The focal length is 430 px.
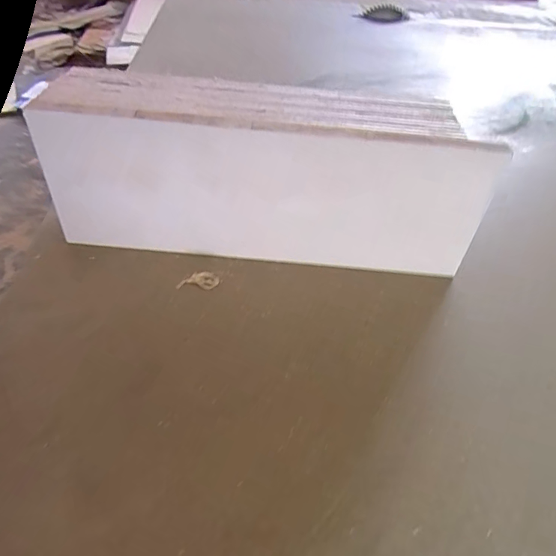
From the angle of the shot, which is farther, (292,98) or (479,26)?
(479,26)

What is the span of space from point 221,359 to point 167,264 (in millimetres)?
119

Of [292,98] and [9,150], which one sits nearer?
[292,98]

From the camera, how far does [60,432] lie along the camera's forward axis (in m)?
0.268

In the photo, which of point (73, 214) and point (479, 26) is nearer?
point (73, 214)

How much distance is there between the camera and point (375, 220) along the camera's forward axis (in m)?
0.370

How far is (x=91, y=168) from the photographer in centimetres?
34.4

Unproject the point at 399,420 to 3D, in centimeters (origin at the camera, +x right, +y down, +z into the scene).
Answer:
(8.2, 9.7, 29.5)

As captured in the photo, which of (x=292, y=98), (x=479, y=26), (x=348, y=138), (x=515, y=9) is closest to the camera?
(x=348, y=138)

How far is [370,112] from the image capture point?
1.155ft

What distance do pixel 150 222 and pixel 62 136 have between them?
9.2cm

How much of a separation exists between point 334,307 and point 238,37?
89.5 cm

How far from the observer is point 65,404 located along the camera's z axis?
283mm

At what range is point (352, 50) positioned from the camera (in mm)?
903

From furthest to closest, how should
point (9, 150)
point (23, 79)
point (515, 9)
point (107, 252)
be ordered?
point (23, 79)
point (9, 150)
point (515, 9)
point (107, 252)

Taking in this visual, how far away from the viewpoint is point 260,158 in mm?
329

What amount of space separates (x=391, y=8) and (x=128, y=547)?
1.187 meters

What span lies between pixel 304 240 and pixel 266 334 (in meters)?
0.093

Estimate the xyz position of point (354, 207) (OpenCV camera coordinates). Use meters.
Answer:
(0.064, -0.058, 0.362)

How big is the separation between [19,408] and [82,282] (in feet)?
0.393

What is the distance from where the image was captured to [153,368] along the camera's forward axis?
0.310 m

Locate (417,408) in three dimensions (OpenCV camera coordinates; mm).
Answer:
(98, 91, 303)

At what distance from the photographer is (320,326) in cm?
34.8
